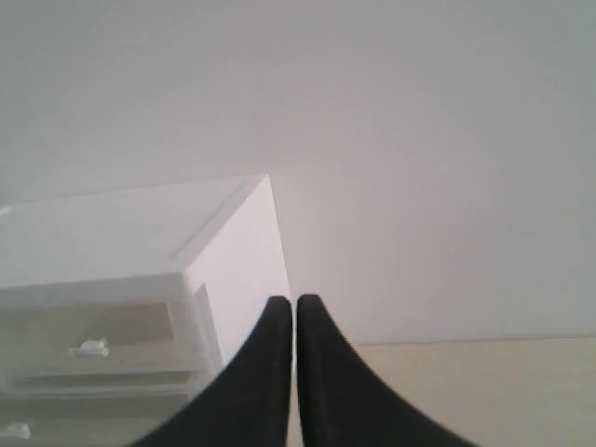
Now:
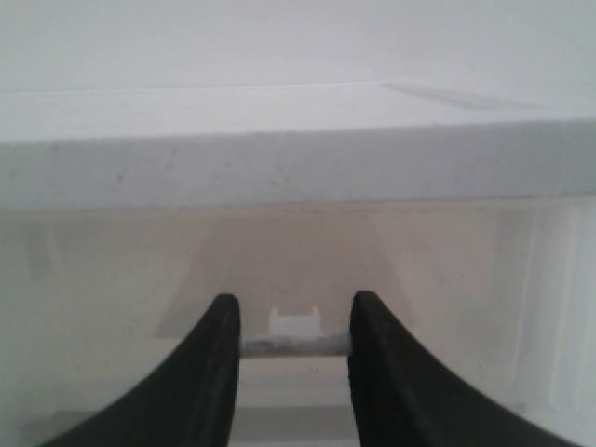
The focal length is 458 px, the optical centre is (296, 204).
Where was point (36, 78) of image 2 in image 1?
[57, 194]
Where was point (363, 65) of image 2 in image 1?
[238, 171]
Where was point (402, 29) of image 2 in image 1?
[257, 148]
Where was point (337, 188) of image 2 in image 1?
[88, 306]
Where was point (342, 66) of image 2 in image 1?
[226, 172]
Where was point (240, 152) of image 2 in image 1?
[58, 296]
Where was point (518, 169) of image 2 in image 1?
[139, 298]
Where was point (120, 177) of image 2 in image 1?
[27, 305]
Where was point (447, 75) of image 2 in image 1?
[290, 173]
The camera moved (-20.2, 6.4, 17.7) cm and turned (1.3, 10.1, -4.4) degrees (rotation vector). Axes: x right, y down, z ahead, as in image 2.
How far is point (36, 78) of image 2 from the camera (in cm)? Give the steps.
Same point in image 1: (57, 194)
Lens distortion: small
Without the rotation = (57, 194) rotated by (-1.3, -10.1, 4.4) degrees = (-56, 180)
Disparity in y = 180 − 78 = 102 px
Pixels from centre = 180 − 204 = -24 px
Depth = (focal length × move down − pixels from centre × move ahead) ÷ disparity = (458 × 6.4 − (-24) × 17.7) ÷ 102 = (2931.2 − (-424.8)) ÷ 102 = 3356 ÷ 102 = 32.9 cm
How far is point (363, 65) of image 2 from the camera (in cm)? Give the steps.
Same point in image 1: (238, 171)
Lens distortion: small
Without the rotation = (238, 171) rotated by (-1.3, -10.1, 4.4) degrees = (156, 173)
Disparity in x = 156 − 363 = -207 px
Pixels from centre = 156 − 296 = -140 px
Depth = (focal length × move right − pixels from centre × move ahead) ÷ disparity = (458 × (-20.2) − (-140) × 17.7) ÷ (-207) = (-9251.6 − (-2478)) ÷ (-207) = -6773.6 ÷ (-207) = 32.7 cm
